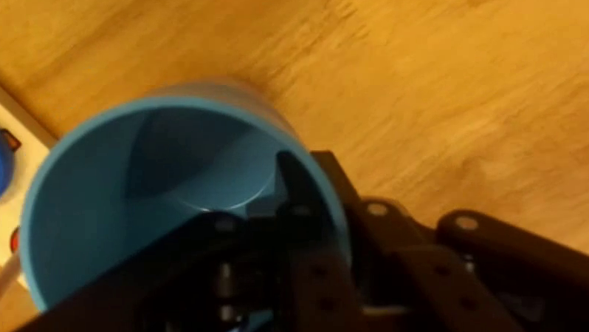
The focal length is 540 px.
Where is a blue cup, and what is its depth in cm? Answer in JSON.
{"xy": [170, 158], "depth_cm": 20.7}
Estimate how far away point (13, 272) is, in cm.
19.8
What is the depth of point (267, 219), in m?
0.127
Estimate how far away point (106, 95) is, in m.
0.219
